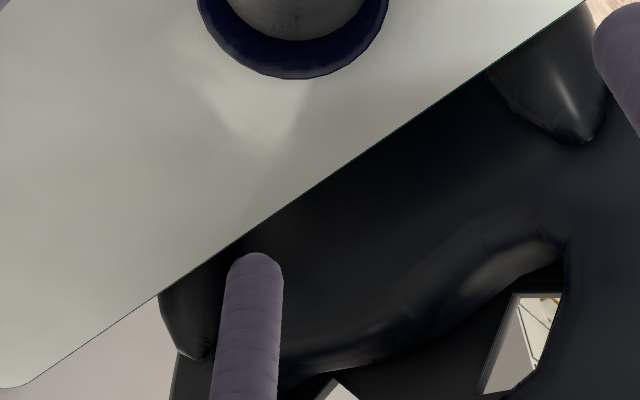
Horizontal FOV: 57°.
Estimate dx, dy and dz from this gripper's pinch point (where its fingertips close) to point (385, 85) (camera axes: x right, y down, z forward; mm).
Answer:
(40, -42, 222)

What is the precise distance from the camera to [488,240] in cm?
37.9

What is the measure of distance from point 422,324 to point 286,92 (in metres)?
0.184

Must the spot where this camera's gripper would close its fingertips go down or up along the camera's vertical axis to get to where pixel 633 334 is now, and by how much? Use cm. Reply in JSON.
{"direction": "down", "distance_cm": 9.3}

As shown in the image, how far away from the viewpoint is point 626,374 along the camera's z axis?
0.282 metres

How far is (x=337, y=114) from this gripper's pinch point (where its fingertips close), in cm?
23.8

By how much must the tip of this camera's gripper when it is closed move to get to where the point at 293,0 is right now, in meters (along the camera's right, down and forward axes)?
(-0.015, -0.080, 0.181)

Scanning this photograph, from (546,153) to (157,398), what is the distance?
0.630m

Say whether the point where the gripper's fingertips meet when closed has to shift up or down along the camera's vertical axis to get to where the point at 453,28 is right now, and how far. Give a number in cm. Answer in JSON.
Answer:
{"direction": "up", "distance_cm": 6.9}

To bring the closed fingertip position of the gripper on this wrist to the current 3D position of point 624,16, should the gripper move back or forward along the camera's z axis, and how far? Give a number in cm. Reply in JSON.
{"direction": "back", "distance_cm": 2.2}

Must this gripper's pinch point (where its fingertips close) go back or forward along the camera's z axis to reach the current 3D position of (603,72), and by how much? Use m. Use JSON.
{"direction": "back", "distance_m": 0.019}

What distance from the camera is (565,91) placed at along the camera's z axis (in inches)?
13.51

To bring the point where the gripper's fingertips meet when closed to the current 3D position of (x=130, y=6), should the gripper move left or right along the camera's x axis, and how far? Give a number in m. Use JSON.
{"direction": "left", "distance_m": 0.104}

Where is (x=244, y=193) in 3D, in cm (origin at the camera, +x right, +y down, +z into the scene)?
(-5.4, -0.5, 42.3)

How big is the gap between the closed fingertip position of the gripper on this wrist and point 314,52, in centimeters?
18.9

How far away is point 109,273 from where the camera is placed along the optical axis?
19.13 inches

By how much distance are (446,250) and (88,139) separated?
247 millimetres

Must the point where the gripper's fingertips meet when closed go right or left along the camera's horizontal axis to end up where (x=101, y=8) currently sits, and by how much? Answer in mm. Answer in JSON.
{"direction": "left", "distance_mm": 121}

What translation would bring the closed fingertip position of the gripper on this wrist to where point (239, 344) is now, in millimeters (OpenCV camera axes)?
(-21, 64, 13)

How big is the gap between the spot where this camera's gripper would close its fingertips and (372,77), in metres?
0.225
